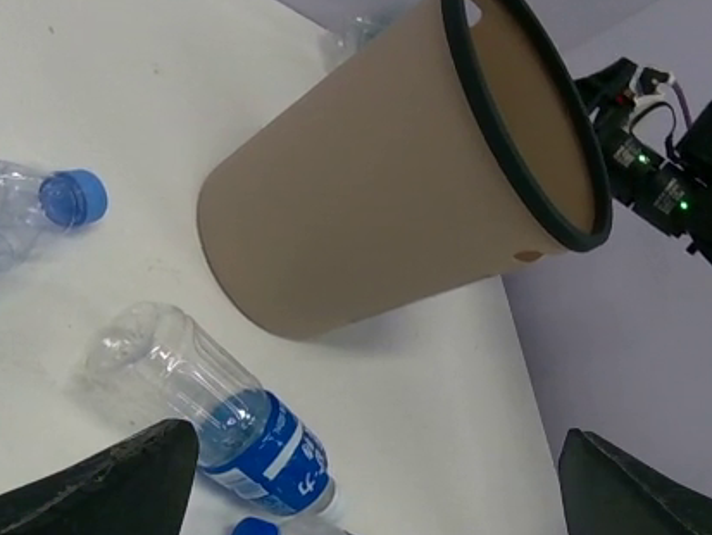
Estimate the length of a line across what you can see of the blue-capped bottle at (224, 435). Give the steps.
Actual size ≈ 17.3 cm
Opposite edges: (107, 325), (307, 513)
Size in the image = √((307 - 107)² + (513 - 325)²) = 274 px
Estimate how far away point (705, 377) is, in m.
0.83
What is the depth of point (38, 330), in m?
0.38
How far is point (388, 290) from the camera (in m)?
0.47
